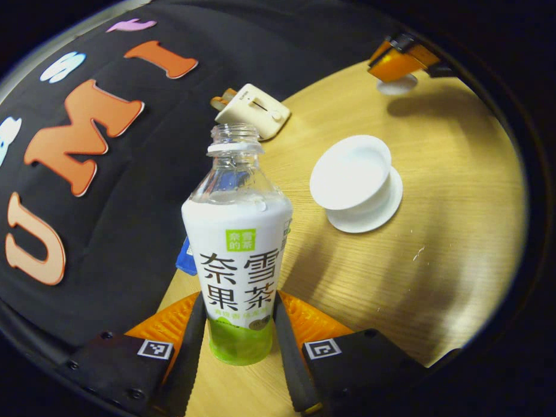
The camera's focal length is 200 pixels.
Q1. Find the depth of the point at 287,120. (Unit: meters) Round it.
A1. The camera is 0.46 meters from the point at 287,120.

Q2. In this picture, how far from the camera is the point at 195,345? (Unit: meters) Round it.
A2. Roughly 0.07 meters.

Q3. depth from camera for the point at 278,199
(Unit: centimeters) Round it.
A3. I'd estimate 8 centimeters.

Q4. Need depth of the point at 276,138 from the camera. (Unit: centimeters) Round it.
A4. 45 centimeters from the camera.

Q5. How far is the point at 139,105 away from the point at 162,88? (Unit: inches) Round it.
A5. Straight line: 4 inches.

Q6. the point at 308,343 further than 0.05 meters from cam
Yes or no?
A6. Yes.

